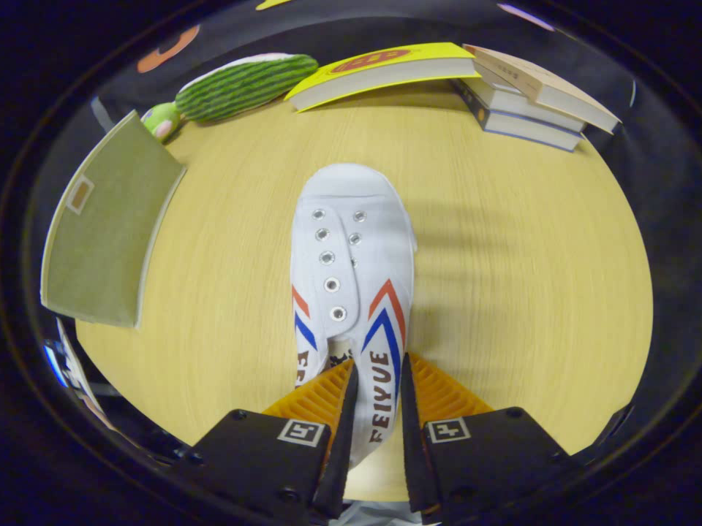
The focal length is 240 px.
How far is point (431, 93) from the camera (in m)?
0.254
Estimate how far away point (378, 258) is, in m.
0.150
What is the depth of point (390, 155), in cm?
21.1
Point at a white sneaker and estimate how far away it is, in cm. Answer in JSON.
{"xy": [352, 227], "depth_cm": 15.8}
